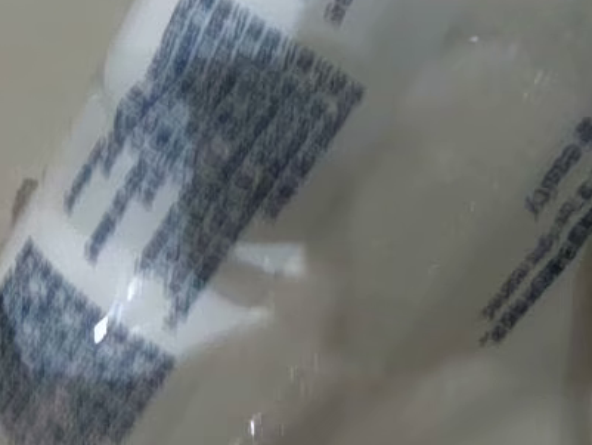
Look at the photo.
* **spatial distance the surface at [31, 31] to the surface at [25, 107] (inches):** 0.5
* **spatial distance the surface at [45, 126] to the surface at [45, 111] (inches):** 0.1
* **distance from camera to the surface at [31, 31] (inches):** 6.5
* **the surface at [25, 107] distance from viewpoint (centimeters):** 17.0
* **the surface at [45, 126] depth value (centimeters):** 17.0
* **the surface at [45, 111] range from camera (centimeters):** 16.9
